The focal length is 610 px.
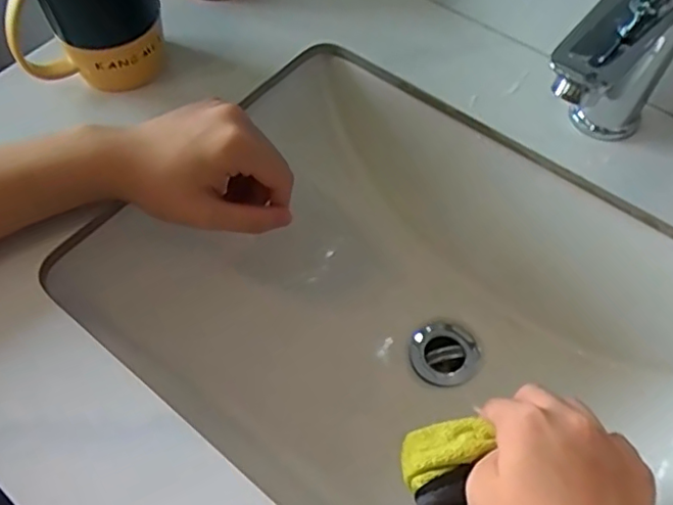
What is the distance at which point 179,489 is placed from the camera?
0.323 m

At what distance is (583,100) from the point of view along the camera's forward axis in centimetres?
32.2

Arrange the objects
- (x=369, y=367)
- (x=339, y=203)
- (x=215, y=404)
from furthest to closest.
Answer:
(x=339, y=203) → (x=369, y=367) → (x=215, y=404)

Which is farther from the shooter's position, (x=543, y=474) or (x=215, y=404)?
(x=215, y=404)

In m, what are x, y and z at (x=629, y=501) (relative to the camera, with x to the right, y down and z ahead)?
(0.140, 0.120, 0.293)

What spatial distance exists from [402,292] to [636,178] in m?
0.200

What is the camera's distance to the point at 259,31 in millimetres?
552

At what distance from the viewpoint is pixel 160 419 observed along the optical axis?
343 mm

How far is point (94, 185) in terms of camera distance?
0.402m

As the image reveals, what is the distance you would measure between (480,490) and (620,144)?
28.1 centimetres

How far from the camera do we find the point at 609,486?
0.293 metres

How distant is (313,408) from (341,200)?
0.184 meters

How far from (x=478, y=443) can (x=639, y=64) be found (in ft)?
0.876

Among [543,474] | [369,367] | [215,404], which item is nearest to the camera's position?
[543,474]

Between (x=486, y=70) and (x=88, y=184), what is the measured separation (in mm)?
313

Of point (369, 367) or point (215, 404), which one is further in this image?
point (369, 367)

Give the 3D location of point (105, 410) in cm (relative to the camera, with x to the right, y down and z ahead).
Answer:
(-13.5, 9.2, 34.1)

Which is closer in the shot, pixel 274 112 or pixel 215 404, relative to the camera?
pixel 215 404

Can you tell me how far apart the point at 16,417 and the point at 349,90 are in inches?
13.47

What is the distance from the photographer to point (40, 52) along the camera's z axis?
0.496 m

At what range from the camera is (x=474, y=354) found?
0.521m

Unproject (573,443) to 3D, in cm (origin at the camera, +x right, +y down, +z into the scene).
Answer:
(11.6, 9.4, 30.0)

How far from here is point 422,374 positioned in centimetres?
51.7
